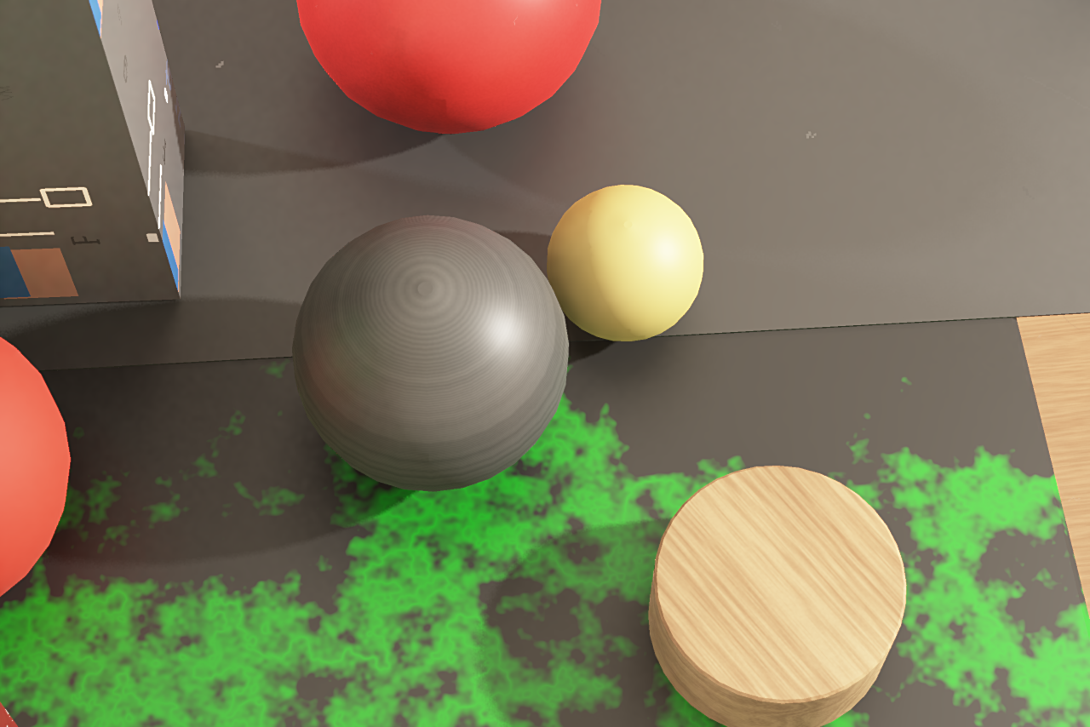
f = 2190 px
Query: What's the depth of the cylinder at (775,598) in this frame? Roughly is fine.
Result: It's about 512 millimeters away.
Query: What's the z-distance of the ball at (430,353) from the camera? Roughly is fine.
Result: Close to 498 millimeters.
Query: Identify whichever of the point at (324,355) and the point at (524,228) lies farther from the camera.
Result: The farther one is the point at (524,228).
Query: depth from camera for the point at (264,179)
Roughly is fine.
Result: About 591 millimeters.
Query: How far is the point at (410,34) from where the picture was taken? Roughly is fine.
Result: Around 541 millimeters.
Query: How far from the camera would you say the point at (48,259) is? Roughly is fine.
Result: Looks like 551 millimeters.
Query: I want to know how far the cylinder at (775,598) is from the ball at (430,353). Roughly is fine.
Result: Estimated: 99 millimeters.
